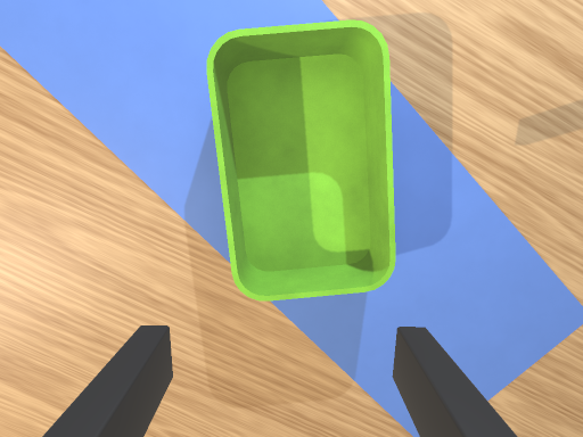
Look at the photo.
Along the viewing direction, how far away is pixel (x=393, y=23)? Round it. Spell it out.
thirty centimetres
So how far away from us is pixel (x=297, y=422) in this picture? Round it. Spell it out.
thirty-seven centimetres
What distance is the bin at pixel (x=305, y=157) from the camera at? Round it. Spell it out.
thirty-one centimetres
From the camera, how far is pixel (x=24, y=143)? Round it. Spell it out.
thirty-one centimetres
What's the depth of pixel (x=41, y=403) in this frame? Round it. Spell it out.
thirty-five centimetres
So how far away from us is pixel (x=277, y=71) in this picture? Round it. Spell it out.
thirty centimetres
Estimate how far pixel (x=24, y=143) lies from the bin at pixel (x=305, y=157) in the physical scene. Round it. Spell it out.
twenty-seven centimetres
